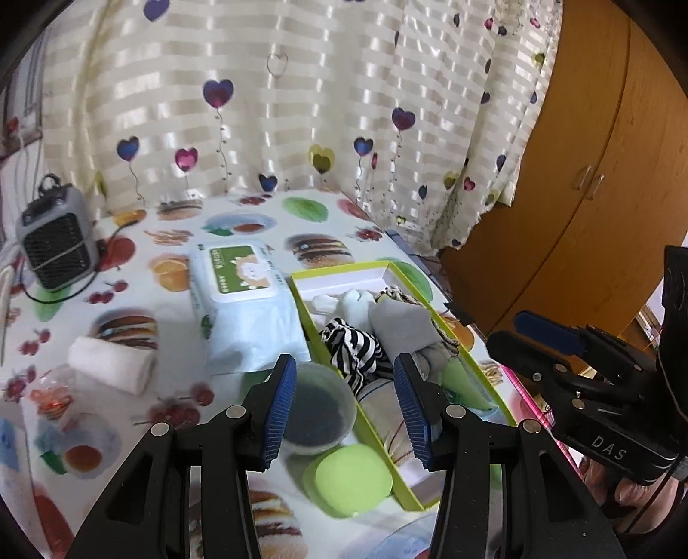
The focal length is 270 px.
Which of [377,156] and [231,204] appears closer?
[231,204]

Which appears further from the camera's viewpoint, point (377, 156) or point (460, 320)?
point (377, 156)

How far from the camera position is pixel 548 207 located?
2.240ft

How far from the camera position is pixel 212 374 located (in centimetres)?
20.0

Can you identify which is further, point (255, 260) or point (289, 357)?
point (255, 260)

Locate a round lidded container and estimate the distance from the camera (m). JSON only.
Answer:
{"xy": [318, 408], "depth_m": 0.175}

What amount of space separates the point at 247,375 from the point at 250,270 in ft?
0.327

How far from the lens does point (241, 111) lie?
1.337 feet

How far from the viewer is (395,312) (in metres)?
0.244

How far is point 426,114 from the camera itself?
0.575m

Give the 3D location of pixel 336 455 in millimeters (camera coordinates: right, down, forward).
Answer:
(-5, 106, 150)

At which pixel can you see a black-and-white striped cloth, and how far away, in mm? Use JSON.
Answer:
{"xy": [354, 351], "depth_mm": 214}

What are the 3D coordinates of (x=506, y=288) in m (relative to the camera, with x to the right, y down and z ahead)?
(0.634, -0.015, 0.892)

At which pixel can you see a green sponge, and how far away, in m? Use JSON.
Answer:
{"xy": [353, 477], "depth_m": 0.140}

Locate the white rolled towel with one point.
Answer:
(112,366)

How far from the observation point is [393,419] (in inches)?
7.59

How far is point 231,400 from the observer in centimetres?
21.3

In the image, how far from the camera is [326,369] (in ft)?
0.649

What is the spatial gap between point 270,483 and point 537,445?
0.199 metres

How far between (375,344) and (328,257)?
21.5 centimetres

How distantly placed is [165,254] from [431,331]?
36.3 centimetres
